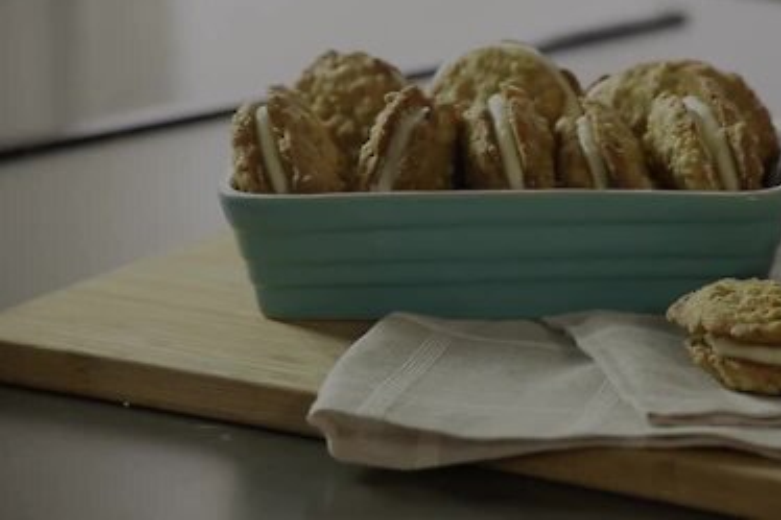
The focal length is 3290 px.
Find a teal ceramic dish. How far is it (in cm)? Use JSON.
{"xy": [500, 247], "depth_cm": 126.2}
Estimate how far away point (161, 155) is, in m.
1.600
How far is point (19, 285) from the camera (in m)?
1.364
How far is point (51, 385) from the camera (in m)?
1.229
